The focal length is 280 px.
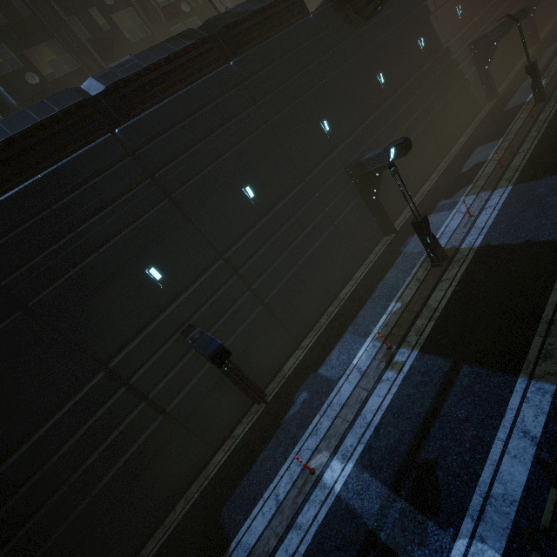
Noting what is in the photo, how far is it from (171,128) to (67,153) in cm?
378

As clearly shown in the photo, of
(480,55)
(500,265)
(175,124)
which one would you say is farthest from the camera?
(480,55)

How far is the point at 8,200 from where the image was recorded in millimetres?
8539

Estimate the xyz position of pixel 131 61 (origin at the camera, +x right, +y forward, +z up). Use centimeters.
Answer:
(-579, 1100, 858)

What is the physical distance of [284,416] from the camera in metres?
11.2

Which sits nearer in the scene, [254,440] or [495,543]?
[495,543]

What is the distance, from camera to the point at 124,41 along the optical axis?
61.2 ft

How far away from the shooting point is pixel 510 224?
11.5 m

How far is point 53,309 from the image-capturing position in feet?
29.9

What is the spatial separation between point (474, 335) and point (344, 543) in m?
6.89

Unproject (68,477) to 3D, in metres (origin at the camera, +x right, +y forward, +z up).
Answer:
(-7.18, 9.51, -6.79)

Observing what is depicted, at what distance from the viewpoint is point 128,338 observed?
10.4m

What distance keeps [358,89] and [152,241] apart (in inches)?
576

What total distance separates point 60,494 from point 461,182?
920 inches

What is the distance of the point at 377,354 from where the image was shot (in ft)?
35.1

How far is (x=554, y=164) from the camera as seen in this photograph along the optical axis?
12.6 m

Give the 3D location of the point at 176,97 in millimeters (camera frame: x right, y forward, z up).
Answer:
(-4036, 10992, 7162)

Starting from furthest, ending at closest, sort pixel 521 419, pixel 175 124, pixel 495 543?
pixel 175 124 → pixel 521 419 → pixel 495 543

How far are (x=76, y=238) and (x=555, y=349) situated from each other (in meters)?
14.5

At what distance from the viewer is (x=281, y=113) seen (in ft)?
44.2

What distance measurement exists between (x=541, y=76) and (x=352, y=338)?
85.3 feet

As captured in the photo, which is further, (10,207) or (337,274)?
(337,274)

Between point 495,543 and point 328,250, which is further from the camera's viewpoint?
point 328,250
